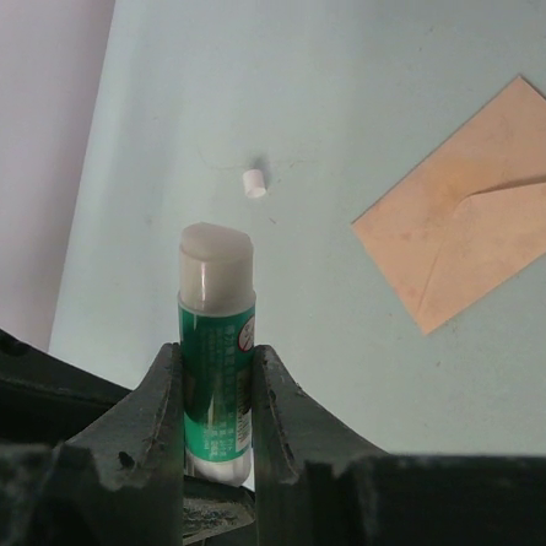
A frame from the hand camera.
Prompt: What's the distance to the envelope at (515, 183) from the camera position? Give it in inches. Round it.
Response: 14 in.

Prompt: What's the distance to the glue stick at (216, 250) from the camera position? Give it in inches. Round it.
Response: 5 in.

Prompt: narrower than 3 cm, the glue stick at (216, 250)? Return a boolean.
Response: True

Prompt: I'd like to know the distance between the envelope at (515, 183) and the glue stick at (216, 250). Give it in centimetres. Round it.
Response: 33 cm.

